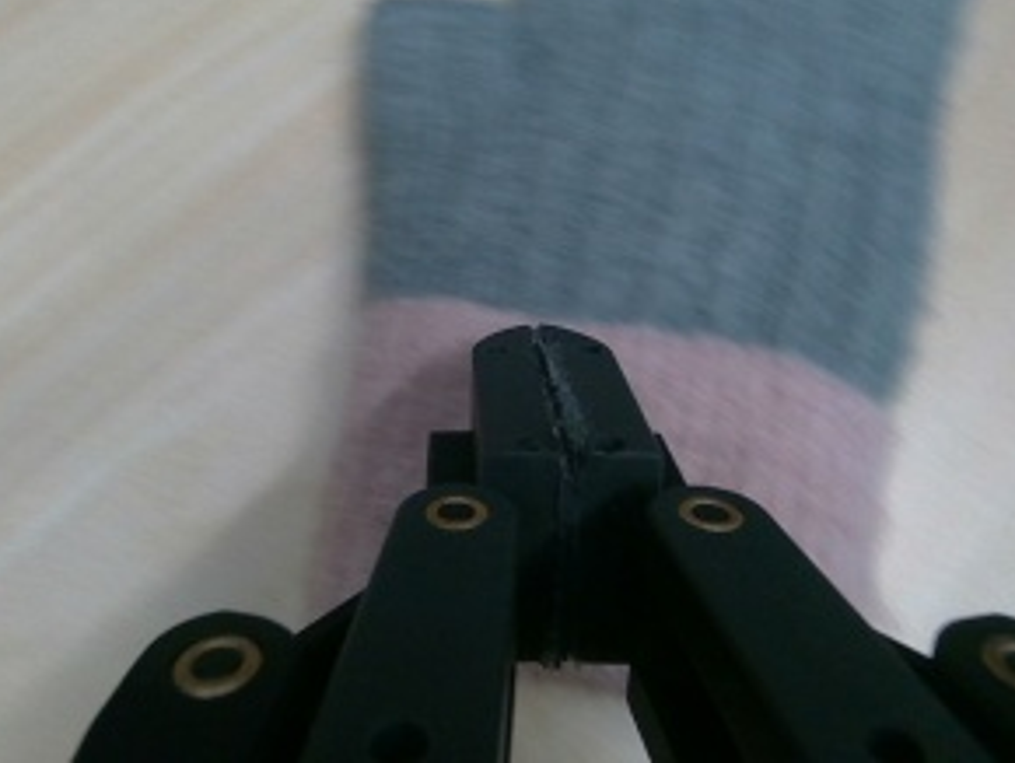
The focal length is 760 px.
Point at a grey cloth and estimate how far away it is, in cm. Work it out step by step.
Position in the image: (652, 131)
Endpoints: (368, 84), (931, 173)
Apparent size = √((931 - 368)² + (173 - 84)²) = 570 px
Actual size ≈ 11.2 cm
Distance from the camera = focal length · actual size / apparent size = 760 · 11.2 / 570 = 14.9 cm
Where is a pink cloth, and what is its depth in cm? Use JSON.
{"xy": [775, 432], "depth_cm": 12.9}
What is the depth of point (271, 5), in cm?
15.2
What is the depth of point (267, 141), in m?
0.142
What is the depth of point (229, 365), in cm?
12.8
